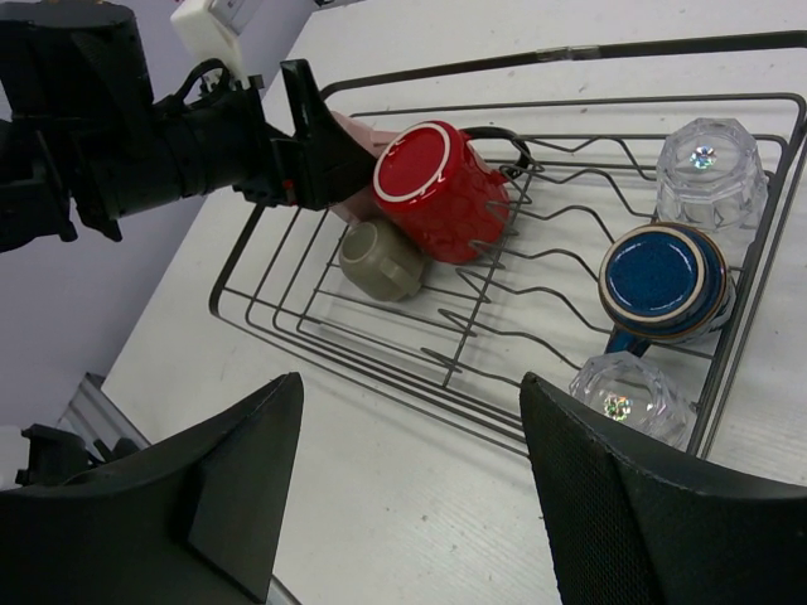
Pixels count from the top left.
Suppose a toy car drives from the dark blue cup at 665,280 straight to the photo's right side. Does it have to cross the middle of the photo?
no
From the point of view of a person staring straight into this camera, is the dark blue cup at 665,280 toward their left or right?
left
